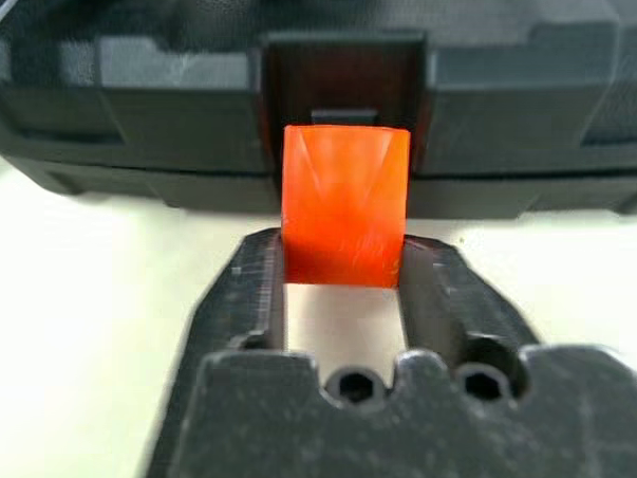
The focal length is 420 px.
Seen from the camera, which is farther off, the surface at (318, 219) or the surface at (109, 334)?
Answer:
Depth comparison of the surface at (318, 219) and the surface at (109, 334): the farther is the surface at (109, 334).
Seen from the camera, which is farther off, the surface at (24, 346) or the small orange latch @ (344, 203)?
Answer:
Depth comparison of the surface at (24, 346) and the small orange latch @ (344, 203): the farther is the surface at (24, 346).
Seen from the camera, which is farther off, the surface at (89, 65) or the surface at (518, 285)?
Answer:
Depth comparison of the surface at (89, 65) and the surface at (518, 285): the farther is the surface at (518, 285).
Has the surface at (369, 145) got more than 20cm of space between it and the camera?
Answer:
No.
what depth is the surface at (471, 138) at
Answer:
The image puts the surface at (471, 138) at a depth of 9.5cm.
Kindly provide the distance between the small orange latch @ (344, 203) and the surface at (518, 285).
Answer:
Measured in 3D, the distance from the small orange latch @ (344, 203) to the surface at (518, 285) is 6.4cm.
